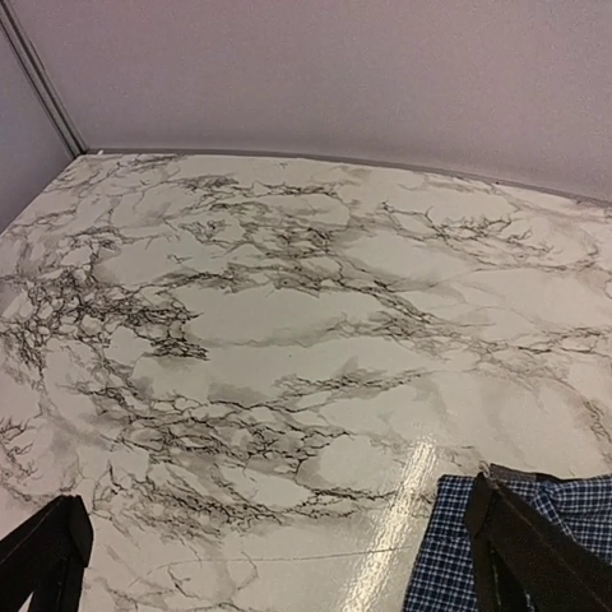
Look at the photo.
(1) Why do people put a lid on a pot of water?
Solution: A lid traps heat, so the water boils faster.
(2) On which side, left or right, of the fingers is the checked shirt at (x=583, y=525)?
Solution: Going by the photo, right.
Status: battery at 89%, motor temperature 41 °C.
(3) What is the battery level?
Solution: The battery is at 89%.
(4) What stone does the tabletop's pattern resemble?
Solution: Marble
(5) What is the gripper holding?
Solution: Nothing, its fingers are apart
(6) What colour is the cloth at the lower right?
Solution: The cloth is dark blue with white lines.
